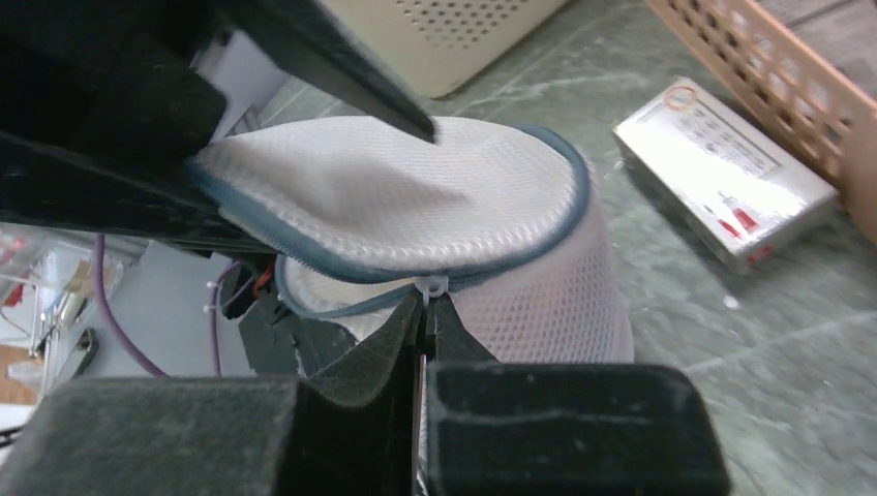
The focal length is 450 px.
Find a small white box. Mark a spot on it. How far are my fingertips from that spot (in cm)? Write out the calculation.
Where the fingertips would meet: at (429, 302), depth ~ 14.9 cm
Small white box: at (750, 198), depth ~ 23.4 cm
Ahead = object depth - fingertip depth = 23.4 - 14.9 = 8.5 cm
Right of the fingertips ~ 16.6 cm
Down from the fingertips ~ -4.3 cm
Straight-line distance = sqrt(ahead**2 + right**2 + down**2) = sqrt(8.5**2 + 16.6**2 + (-4.3)**2) = 19.1 cm
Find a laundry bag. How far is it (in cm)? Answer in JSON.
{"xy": [388, 212], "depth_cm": 15.4}
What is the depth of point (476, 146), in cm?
18.2
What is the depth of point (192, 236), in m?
0.131
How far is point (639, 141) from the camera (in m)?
0.280
